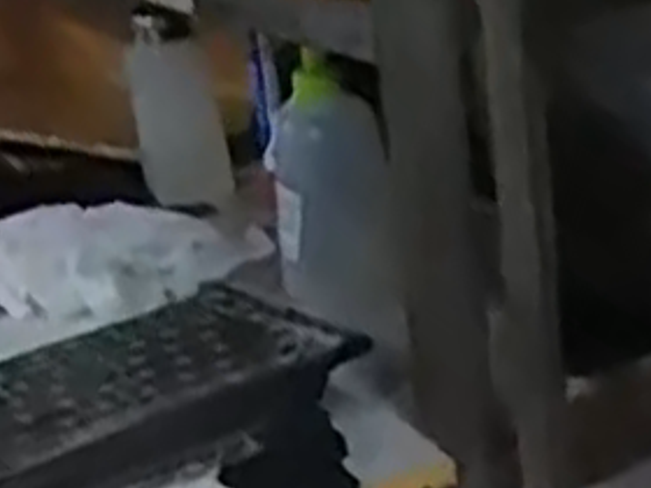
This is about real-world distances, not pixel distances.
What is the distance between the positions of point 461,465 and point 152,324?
17.2cm

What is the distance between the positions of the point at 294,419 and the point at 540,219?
0.133 metres

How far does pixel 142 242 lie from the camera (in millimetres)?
903

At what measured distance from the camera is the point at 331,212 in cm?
84.0

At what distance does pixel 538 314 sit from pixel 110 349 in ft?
0.698

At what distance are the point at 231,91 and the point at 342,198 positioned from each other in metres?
0.263

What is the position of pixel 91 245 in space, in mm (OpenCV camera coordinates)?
(-135, 1, 883)

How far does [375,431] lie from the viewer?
64.1 cm

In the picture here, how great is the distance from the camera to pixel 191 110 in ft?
3.501

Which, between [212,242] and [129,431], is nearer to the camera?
[129,431]

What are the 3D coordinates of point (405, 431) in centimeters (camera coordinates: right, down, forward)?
(3.4, 8.0, 65.3)

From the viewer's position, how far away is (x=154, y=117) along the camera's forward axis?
42.55 inches

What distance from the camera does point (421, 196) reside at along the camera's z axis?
0.619 metres

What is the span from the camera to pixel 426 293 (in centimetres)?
63.2

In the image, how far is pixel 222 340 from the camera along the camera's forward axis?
0.699m

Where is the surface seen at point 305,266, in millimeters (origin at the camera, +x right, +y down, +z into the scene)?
(-11, 12, 851)

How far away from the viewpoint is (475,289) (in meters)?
0.631

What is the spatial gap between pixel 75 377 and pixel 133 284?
0.725 feet

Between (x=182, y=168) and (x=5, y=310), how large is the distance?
0.720 feet
